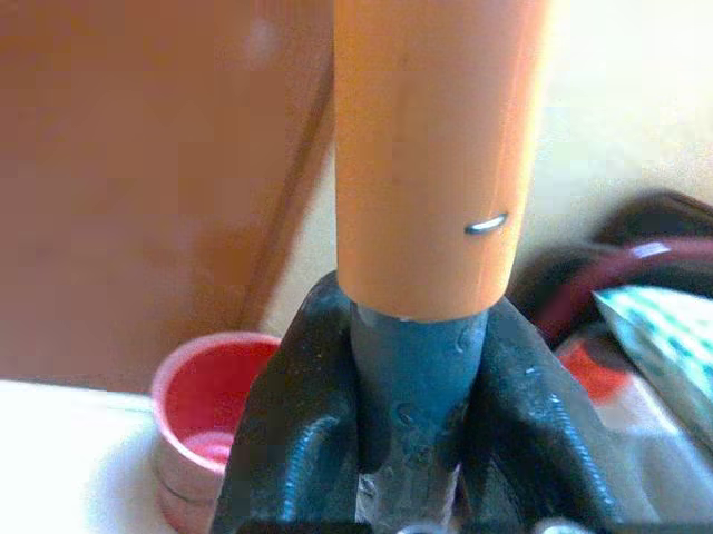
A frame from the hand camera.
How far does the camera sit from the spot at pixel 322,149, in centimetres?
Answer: 65.9cm, roughly.
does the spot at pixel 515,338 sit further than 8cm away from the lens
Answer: No.
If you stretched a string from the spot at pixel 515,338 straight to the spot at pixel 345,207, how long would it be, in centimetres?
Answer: Close to 3.0cm.
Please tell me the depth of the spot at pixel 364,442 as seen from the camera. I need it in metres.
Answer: The spot at pixel 364,442 sits about 0.072m away.
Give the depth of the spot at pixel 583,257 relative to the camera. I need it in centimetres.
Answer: The camera is 80.4cm from the spot at pixel 583,257.
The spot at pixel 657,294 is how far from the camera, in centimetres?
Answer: 71.2cm, roughly.
